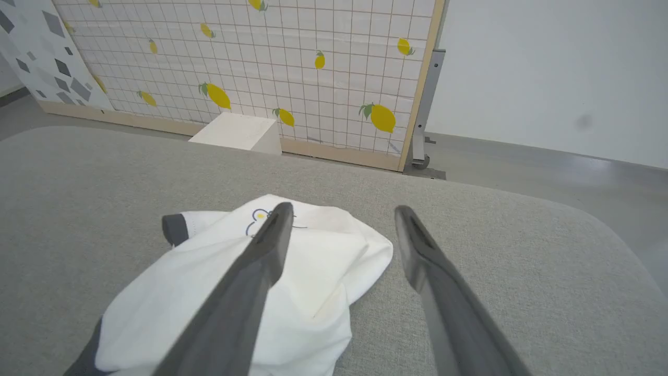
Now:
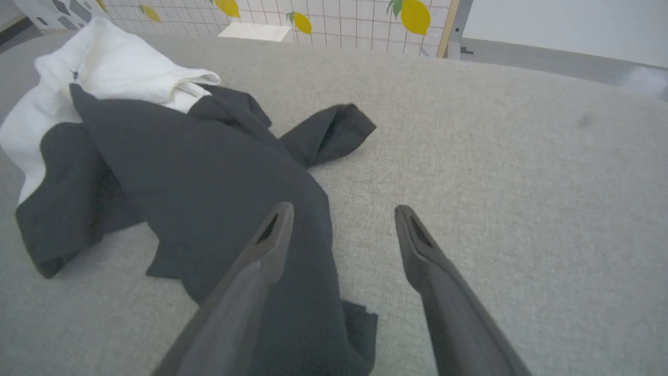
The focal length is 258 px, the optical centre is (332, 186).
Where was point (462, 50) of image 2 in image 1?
[426, 140]
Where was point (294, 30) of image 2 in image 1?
[279, 122]
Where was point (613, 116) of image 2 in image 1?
[536, 237]
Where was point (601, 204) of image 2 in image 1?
[524, 329]
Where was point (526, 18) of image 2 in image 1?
[477, 119]
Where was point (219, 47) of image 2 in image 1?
[208, 159]
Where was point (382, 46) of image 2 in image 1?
[356, 139]
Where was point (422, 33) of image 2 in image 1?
[390, 131]
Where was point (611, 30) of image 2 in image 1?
[549, 128]
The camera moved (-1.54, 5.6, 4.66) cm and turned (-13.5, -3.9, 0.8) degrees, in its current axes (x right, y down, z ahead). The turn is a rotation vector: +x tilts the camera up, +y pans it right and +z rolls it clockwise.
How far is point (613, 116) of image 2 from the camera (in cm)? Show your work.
Match in image 1: (536, 237)
Lens distortion: too large to triangulate
Estimated depth ~ 24.0 cm
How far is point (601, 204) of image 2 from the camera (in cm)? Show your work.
Match in image 1: (524, 329)
Lens distortion: too large to triangulate
Estimated depth ~ 18.4 cm
